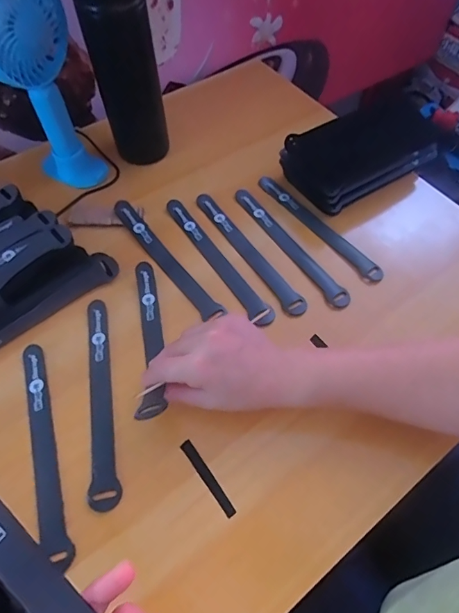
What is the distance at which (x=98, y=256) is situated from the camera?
0.467 meters

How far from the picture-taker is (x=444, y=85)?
1161 millimetres

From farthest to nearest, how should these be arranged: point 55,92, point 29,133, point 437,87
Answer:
point 437,87, point 29,133, point 55,92

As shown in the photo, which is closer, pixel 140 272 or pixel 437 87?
pixel 140 272

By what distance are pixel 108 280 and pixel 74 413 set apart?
0.145 meters

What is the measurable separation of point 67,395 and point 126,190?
269 mm

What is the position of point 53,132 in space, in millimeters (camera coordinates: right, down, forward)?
(-213, -212, 527)

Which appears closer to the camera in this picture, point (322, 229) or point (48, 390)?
point (48, 390)

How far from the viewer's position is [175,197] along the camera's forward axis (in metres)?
0.538

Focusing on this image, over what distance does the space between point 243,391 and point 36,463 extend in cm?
19.0

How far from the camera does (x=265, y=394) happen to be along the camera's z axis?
1.145 feet

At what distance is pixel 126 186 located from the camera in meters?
0.548

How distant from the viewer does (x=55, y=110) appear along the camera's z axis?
506mm

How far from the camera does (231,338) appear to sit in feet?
1.142

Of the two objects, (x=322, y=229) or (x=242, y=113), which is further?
(x=242, y=113)

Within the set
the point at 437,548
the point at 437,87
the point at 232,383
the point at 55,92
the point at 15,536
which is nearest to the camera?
the point at 15,536

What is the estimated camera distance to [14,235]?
0.469 m

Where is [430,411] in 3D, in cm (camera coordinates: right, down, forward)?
(16.6, 8.7, 34.2)

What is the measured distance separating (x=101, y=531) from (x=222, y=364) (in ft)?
0.539

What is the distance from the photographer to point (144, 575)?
0.334 m

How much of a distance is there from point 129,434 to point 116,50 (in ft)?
1.354

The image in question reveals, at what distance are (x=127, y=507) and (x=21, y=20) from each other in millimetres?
478

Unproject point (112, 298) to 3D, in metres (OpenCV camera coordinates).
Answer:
(-0.124, -0.009, 0.458)
